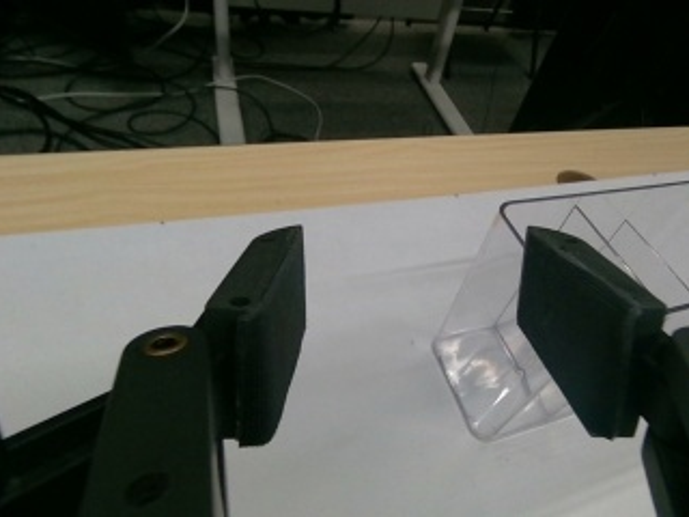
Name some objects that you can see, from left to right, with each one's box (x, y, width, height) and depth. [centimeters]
1. white metal table leg: [213, 0, 32, 144]; 146.6 cm
2. black cable: [213, 86, 97, 56]; 141.5 cm
3. white metal table leg: [411, 0, 61, 134]; 171.8 cm

